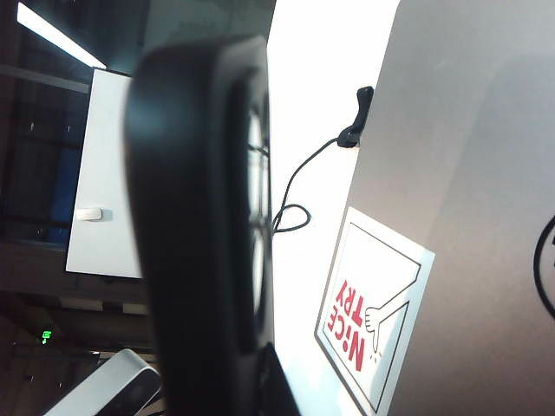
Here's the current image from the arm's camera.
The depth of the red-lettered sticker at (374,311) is 20.8 centimeters.
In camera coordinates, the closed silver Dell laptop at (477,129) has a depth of 16.0 centimeters.
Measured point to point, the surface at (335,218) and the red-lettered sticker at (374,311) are 12.7 centimeters apart.
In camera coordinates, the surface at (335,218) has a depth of 32.7 centimeters.
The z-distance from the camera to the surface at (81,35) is 323.6 centimeters.
